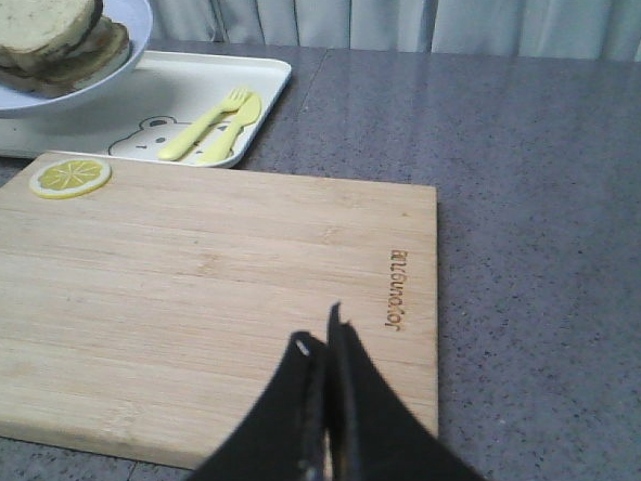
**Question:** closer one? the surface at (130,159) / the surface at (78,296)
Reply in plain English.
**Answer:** Going with the surface at (78,296).

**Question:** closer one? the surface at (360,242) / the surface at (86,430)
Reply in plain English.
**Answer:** Going with the surface at (86,430).

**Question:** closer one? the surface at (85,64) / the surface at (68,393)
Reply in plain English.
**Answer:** Going with the surface at (68,393).

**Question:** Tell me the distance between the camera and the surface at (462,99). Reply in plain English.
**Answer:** That's 0.588 m.

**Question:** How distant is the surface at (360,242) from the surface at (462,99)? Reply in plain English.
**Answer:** Approximately 0.310 m.

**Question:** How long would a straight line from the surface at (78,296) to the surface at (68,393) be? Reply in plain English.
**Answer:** About 0.070 m apart.

